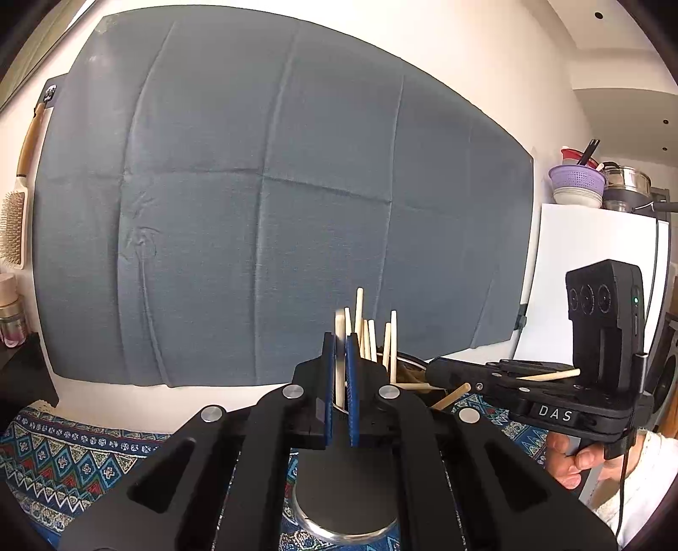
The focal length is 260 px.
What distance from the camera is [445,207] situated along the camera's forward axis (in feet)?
1.53

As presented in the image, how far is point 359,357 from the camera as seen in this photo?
0.324 ft

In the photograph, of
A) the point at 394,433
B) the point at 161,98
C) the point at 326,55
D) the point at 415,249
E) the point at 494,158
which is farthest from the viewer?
the point at 494,158

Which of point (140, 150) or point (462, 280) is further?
point (462, 280)

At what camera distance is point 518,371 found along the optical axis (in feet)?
0.52

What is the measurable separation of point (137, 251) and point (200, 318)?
127 mm

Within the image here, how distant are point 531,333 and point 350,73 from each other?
3.017 ft

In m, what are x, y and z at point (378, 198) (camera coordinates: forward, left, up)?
(0.397, -0.064, 0.125)

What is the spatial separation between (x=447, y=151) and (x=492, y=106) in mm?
284

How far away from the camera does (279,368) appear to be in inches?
15.25

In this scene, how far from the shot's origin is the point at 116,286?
0.844 ft

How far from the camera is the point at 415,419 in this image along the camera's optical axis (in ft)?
0.21

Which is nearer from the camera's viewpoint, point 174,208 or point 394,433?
point 394,433

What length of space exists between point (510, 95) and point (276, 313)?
887mm

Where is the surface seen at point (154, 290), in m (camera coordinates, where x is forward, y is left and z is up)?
(0.283, 0.243, -0.018)

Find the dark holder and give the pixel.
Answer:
(339, 483)

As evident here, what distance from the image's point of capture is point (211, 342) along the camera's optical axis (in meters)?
0.33

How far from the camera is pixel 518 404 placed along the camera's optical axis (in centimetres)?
10.7
